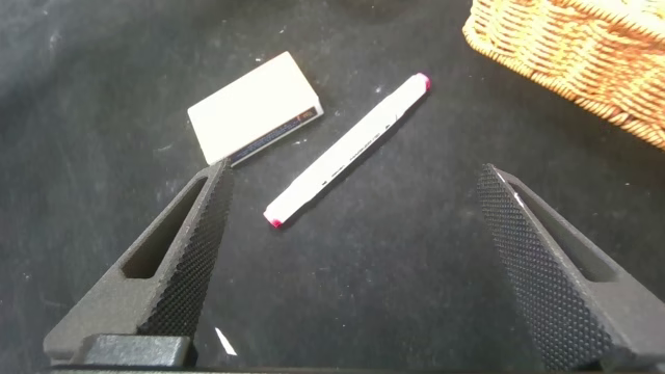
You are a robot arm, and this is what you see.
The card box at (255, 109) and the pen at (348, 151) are 8.3 centimeters apart.
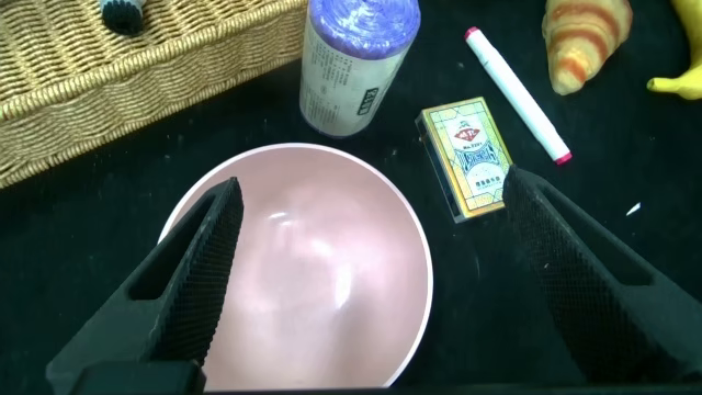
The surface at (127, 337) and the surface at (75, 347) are 0.9 centimeters apart.
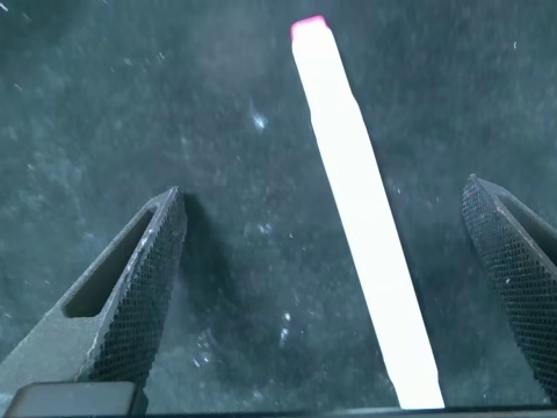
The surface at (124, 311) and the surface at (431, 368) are 10.1 centimeters apart.
